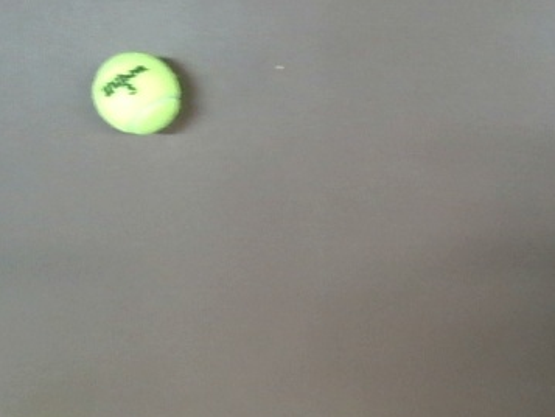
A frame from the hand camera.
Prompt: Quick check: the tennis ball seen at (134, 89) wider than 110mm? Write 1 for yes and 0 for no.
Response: 0

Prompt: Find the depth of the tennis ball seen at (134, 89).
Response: 48.8cm

